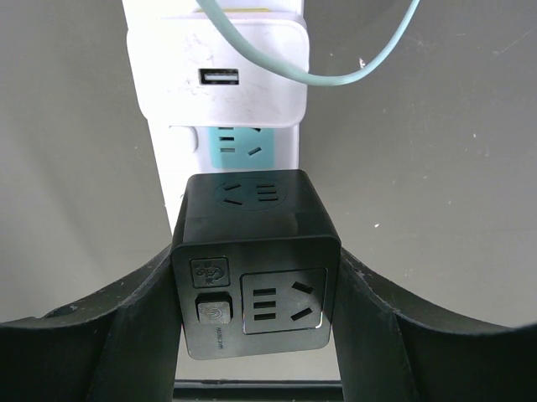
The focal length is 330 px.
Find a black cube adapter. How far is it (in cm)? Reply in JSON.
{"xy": [256, 276], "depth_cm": 11.4}
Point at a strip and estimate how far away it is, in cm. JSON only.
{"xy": [176, 172], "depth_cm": 18.6}
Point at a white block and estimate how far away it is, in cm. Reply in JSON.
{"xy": [218, 75], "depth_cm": 10.0}
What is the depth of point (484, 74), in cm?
17.1
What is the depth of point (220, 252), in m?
0.11
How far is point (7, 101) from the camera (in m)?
0.20
